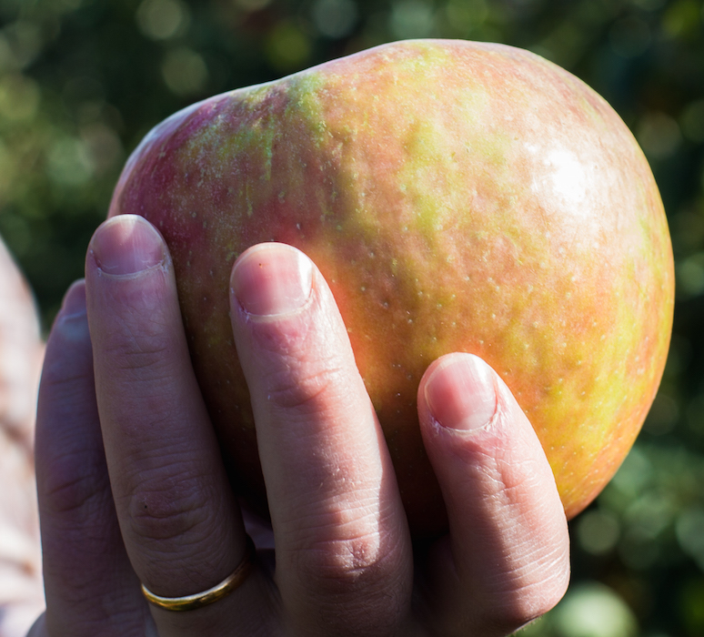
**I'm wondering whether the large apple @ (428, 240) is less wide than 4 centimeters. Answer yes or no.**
No

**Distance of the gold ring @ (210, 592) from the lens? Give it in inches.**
7.3

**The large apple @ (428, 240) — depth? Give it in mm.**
164

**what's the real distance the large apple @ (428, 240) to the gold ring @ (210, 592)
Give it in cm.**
7.2

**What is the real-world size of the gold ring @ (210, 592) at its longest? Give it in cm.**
1.8

